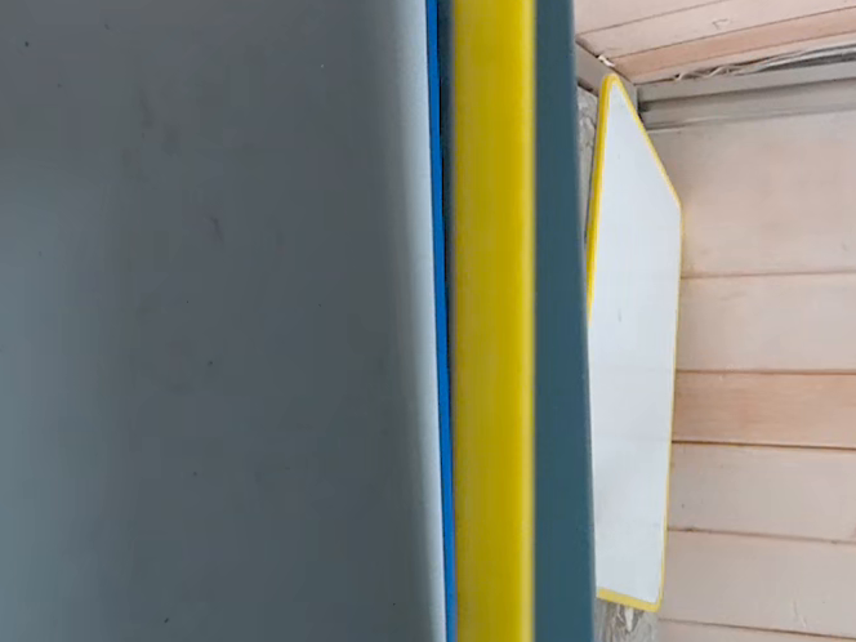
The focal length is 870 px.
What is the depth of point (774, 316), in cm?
68.4
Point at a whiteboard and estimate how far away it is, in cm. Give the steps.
Position in the image: (636, 212)
Endpoints: (615, 599), (640, 124)
Size in the image = sqrt((640 - 615)^2 + (599 - 124)^2) = 476 px
Real size: about 29.5 cm
Distance = focal length * real size / size in the image = 870 * 29.5 / 476 = 53.9 cm
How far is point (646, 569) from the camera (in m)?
0.589
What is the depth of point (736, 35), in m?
0.591
